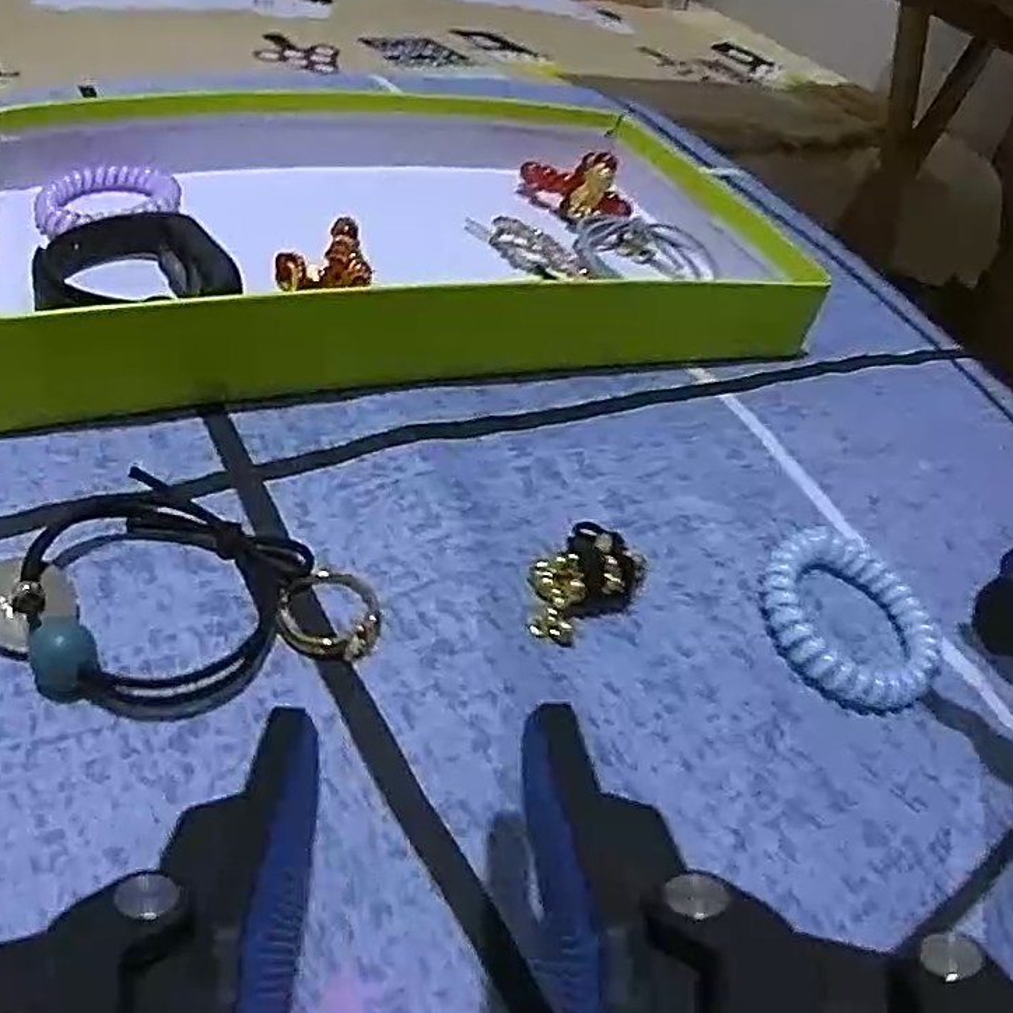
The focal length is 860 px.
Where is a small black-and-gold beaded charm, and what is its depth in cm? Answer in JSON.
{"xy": [595, 572], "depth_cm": 18.6}
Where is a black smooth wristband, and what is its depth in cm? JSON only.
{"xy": [199, 269], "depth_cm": 22.9}
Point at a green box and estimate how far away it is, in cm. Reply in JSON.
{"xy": [35, 371], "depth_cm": 18.6}
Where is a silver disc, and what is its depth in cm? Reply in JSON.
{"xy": [4, 630], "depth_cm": 15.1}
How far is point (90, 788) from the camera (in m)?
0.14
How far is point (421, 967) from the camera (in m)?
0.12
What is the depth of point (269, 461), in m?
0.20
